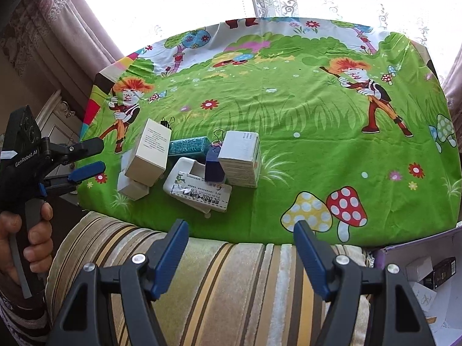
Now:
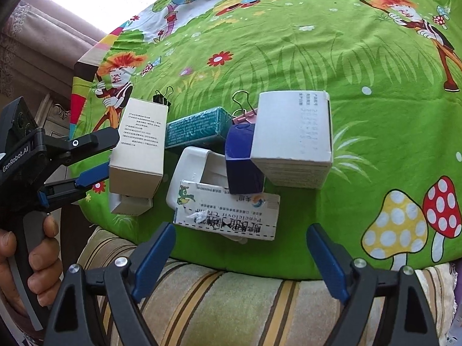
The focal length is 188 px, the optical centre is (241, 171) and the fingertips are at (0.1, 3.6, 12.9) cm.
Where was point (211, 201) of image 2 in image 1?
[194, 184]
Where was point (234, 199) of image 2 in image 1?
[206, 184]
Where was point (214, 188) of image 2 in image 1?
[196, 177]
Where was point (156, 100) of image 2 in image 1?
[163, 124]
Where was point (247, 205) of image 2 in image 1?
[213, 188]
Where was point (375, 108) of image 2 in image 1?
[299, 145]
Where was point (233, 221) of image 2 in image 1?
[204, 196]
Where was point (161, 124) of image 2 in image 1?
[167, 140]
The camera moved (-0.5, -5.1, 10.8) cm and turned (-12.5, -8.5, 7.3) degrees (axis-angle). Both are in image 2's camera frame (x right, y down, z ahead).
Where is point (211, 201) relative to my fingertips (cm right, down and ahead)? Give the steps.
Match in image 1: (194, 184)
Lens distortion: small
With the camera's turn undone = (194, 184) rotated by (12.5, 8.5, -7.3) degrees = (222, 147)
Shift in y = 147 - 201 = -54 px
Pixels from centre = 147 - 171 = -24 px
Depth = (focal length × move down - pixels from centre × move ahead) / shift = (188 × (-5.1) - (-24) × 10.8) / (-54) = (-958.8 - (-259.2)) / (-54) = -699.6 / (-54) = 13.0 cm
Right of the camera = (x - centre x) × depth / focal length = (211 - 241) × 13.0 / 188 = -2.1 cm
Down from the camera = (y - centre y) × depth / focal length = (201 - 171) × 13.0 / 188 = 2.1 cm
Offset = (right, down, depth) - fingertips = (-2.1, 2.1, 13.0) - (0.1, 3.6, 12.9) = (-2.2, -1.5, 0.1) cm
Between the fingers? maybe
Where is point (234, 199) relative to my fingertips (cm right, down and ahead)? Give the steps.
Match in image 1: (206, 184)
Lens distortion: small
With the camera's turn undone = (206, 184) rotated by (12.5, 8.5, -7.3) degrees = (233, 145)
Shift in y = 145 - 199 = -54 px
Pixels from centre = 145 - 171 = -26 px
Depth = (focal length × move down - pixels from centre × move ahead) / shift = (188 × (-5.1) - (-26) × 10.8) / (-54) = (-958.8 - (-280.8)) / (-54) = -678 / (-54) = 12.6 cm
Right of the camera = (x - centre x) × depth / focal length = (234 - 241) × 12.6 / 188 = -0.5 cm
Down from the camera = (y - centre y) × depth / focal length = (199 - 171) × 12.6 / 188 = 1.9 cm
Offset = (right, down, depth) - fingertips = (-0.5, 1.9, 12.6) - (0.1, 3.6, 12.9) = (-0.6, -1.7, -0.3) cm
Between the fingers? maybe
